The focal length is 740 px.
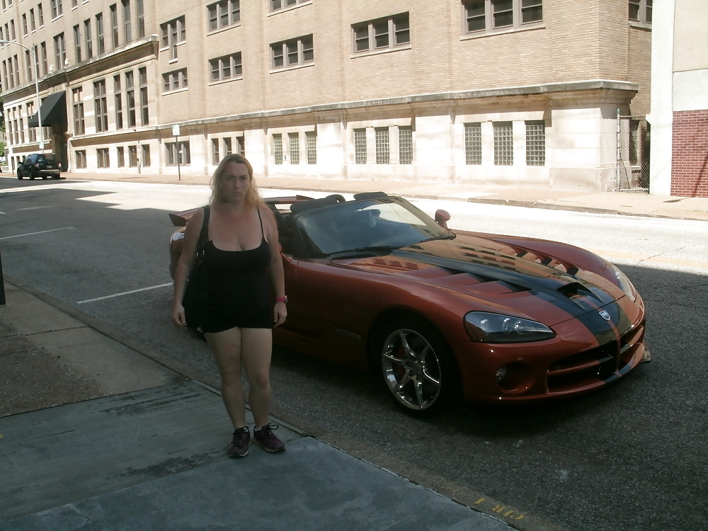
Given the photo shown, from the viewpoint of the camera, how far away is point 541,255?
582cm

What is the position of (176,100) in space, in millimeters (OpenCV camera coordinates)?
(-10872, -10134, 45438)

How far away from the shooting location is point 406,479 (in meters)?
3.76

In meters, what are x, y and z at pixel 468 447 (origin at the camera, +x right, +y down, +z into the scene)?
(0.67, 1.06, 4.33)

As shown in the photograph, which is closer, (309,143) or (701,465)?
(701,465)

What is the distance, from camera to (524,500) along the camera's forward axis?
3643 mm

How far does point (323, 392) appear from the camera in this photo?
17.8 ft

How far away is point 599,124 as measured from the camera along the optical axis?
22.3 metres

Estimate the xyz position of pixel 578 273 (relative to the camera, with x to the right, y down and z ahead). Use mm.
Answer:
(1617, 59, 5348)

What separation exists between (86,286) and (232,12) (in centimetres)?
3253

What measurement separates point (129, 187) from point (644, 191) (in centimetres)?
2279

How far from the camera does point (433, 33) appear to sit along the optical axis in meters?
27.4

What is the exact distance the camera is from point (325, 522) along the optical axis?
3361 mm

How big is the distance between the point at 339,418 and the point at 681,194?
17.9 meters

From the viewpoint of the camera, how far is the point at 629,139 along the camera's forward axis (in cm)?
2322

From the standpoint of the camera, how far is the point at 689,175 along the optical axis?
19.9 m

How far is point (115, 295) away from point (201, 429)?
5255 millimetres

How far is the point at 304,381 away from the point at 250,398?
1.42m

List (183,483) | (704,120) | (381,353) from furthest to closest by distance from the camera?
1. (704,120)
2. (381,353)
3. (183,483)

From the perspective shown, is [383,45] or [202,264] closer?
[202,264]

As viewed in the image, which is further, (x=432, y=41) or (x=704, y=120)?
(x=432, y=41)

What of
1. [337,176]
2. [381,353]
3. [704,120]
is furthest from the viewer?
[337,176]

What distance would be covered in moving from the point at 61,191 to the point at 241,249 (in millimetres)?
31438
